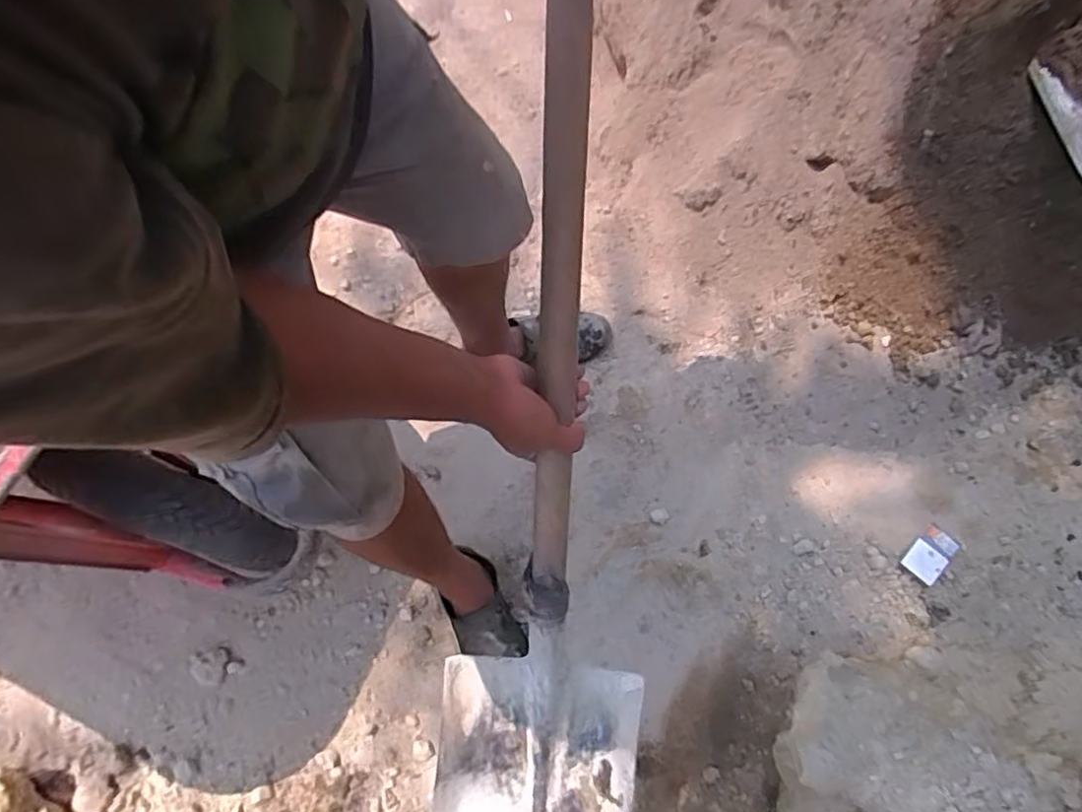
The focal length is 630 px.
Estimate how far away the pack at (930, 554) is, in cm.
101.5
